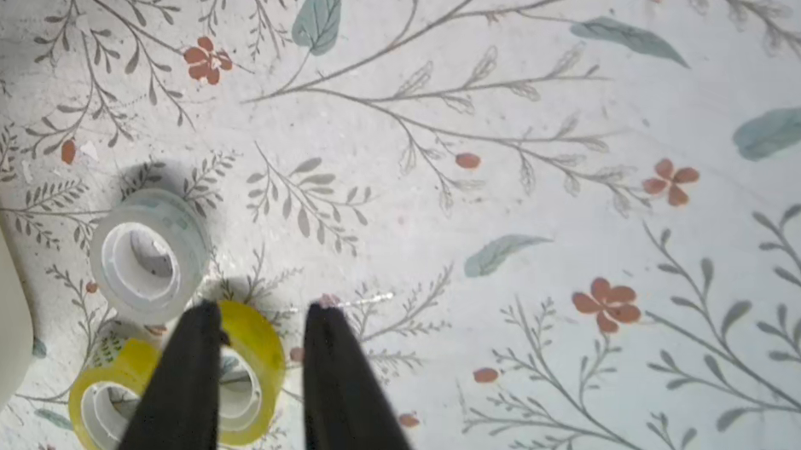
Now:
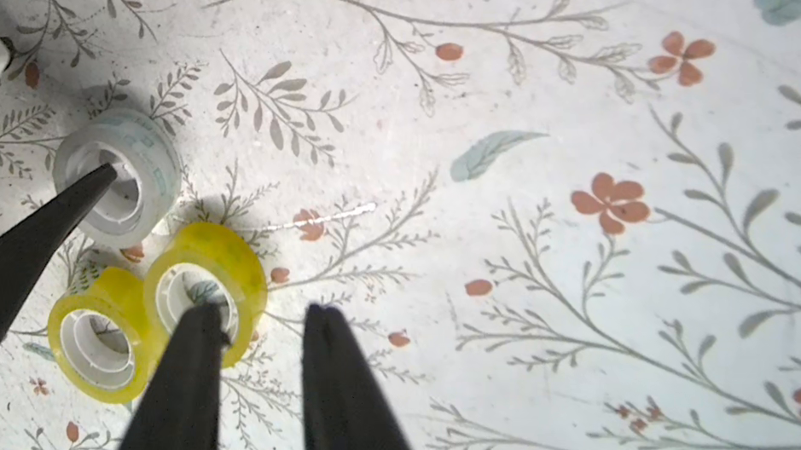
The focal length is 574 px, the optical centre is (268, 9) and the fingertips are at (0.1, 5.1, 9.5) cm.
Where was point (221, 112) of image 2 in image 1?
[252, 199]
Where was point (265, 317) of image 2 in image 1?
[283, 395]
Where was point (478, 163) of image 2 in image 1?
[489, 261]
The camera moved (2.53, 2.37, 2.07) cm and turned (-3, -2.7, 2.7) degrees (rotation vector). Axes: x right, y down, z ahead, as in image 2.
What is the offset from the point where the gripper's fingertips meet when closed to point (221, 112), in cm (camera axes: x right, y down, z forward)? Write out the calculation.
Same point in image 1: (252, 199)
Lens distortion: small
Corrected for the turn = (252, 199) rotated by (3, 2.7, -2.7) degrees = (287, 166)
Shift in x = 287 − 221 = 66 px
Pixels from centre = 287 − 268 = 19 px
Depth = (focal length × move right − pixels from centre × move ahead) ÷ shift = (574 × 2.53 − 19 × 2.07) ÷ 66 = (1452.22 − 39.33) ÷ 66 = 1412.89 ÷ 66 = 21.4 cm
Right of the camera ≈ -1.7 cm
Down from the camera ≈ 3.6 cm
Offset = (right, down, depth) − fingertips = (-1.7, 3.6, 21.4) − (0.1, 5.1, 9.5) = (-1.8, -1.5, 11.9) cm
Between the fingers? no
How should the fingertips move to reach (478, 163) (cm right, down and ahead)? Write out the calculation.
Same point in image 1: (489, 261)
Lens distortion: small, but non-square pixels can throw off triangulation
Depth by eye ≈ 18.9 cm
Right of the camera ≈ 6.9 cm
Down from the camera ≈ 4.7 cm
Offset = (right, down, depth) − fingertips = (6.9, 4.7, 18.9) − (0.1, 5.1, 9.5) = (6.8, -0.4, 9.4) cm
Between the fingers? no
